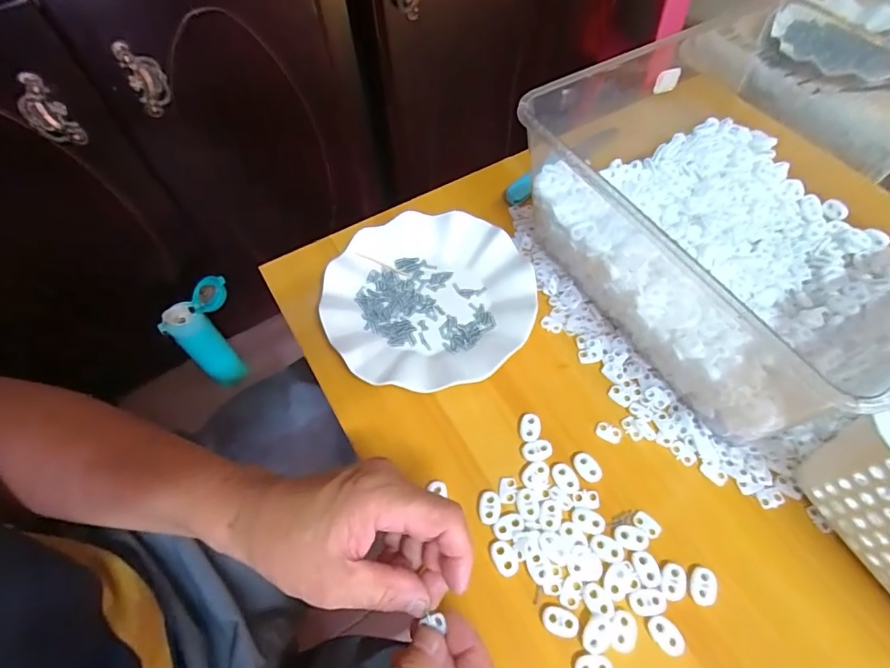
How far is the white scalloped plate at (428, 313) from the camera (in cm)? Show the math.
Opposite edges: (318, 302), (537, 301)
Actual size ≈ 19.5 cm
Apparent size = sqrt((537 - 318)^2 + (302 - 301)^2) = 219 px
Focal length ≈ 490 px
Depth = focal length * actual size / apparent size = 490 * 19.5 / 219 = 43.6 cm
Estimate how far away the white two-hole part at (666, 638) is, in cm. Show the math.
Opposite edges: (651, 617), (682, 654)
Actual size ≈ 3.0 cm
Apparent size = sqrt((682 - 651)^2 + (654 - 617)^2) = 48 px
Depth = focal length * actual size / apparent size = 490 * 3.0 / 48 = 30.6 cm
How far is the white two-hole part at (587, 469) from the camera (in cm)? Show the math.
Opposite edges: (577, 453), (597, 482)
Actual size ≈ 2.6 cm
Apparent size = sqrt((597 - 577)^2 + (482 - 453)^2) = 35 px
Depth = focal length * actual size / apparent size = 490 * 2.6 / 35 = 36.4 cm
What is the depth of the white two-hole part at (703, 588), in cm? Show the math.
Opposite edges: (703, 566), (703, 606)
Actual size ≈ 2.6 cm
Apparent size = 606 - 566 = 40 px
Depth = focal length * actual size / apparent size = 490 * 2.6 / 40 = 31.9 cm
